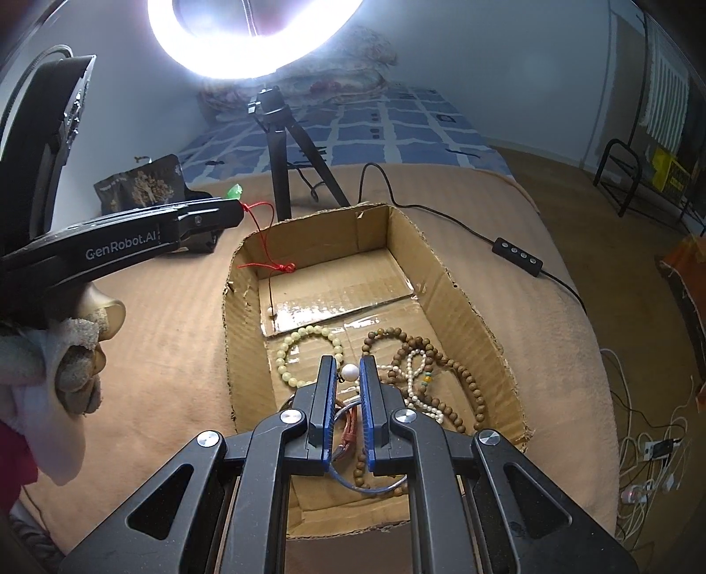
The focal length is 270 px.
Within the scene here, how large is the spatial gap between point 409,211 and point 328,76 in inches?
30.75

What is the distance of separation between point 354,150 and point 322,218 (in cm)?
35.6

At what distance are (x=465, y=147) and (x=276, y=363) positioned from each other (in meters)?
0.615

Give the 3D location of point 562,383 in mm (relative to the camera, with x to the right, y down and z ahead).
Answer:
(210, 87, 193)

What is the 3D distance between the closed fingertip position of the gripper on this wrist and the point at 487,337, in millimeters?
105

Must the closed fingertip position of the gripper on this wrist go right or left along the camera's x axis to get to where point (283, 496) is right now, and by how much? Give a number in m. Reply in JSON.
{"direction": "left", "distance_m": 0.016}

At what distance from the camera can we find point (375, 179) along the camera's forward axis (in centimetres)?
41.9

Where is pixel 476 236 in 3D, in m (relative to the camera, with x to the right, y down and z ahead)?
(0.169, -0.075, 0.322)

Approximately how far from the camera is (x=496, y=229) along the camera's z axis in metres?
0.329

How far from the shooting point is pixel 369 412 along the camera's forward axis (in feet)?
0.269

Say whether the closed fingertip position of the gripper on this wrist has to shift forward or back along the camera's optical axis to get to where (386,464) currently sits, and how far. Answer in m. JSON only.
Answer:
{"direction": "back", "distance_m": 0.065}

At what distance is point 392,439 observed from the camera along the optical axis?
0.236ft

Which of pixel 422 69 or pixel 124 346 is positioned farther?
pixel 422 69

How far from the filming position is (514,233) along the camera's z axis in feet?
1.064

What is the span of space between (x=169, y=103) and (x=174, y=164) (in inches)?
30.19

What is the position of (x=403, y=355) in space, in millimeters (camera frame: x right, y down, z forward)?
(47, 52, 224)

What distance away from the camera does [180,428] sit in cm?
19.7

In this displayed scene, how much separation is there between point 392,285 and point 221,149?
67.7 cm

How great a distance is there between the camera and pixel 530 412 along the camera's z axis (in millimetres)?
183

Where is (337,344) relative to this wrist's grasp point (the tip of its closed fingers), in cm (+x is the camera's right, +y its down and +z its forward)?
(-1.0, 0.8, 10.8)

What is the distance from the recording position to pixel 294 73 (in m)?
0.728

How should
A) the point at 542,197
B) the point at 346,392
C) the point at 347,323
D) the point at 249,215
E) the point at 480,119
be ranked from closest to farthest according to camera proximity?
the point at 346,392 < the point at 347,323 < the point at 249,215 < the point at 542,197 < the point at 480,119

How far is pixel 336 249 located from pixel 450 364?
171mm

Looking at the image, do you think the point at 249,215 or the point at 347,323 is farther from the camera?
the point at 249,215

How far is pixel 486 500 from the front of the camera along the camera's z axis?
0.045 metres

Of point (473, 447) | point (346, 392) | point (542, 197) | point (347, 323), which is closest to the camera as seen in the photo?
point (473, 447)

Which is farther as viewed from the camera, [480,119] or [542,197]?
[480,119]
